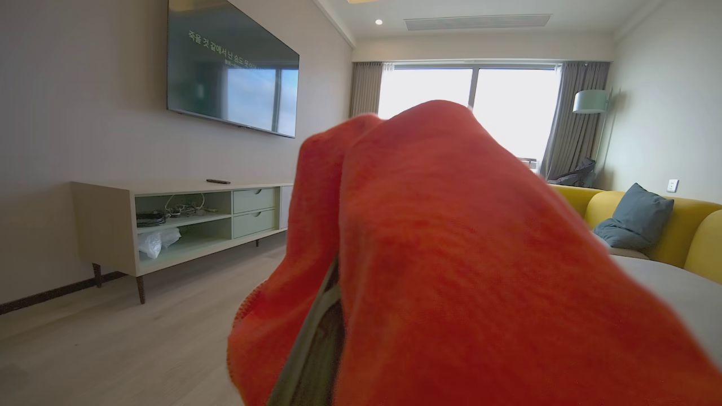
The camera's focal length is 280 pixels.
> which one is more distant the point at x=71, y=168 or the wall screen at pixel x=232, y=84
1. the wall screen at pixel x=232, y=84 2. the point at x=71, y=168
1.
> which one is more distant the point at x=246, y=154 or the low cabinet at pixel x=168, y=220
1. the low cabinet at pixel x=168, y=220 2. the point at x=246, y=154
2.
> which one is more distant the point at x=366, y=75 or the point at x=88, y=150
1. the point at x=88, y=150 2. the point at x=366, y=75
2.
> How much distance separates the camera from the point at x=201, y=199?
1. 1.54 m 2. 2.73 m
1.
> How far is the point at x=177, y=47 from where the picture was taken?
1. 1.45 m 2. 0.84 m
1.
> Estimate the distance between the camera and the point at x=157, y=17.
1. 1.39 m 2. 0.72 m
1.
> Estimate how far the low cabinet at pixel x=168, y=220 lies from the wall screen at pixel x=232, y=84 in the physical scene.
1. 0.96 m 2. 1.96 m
1.
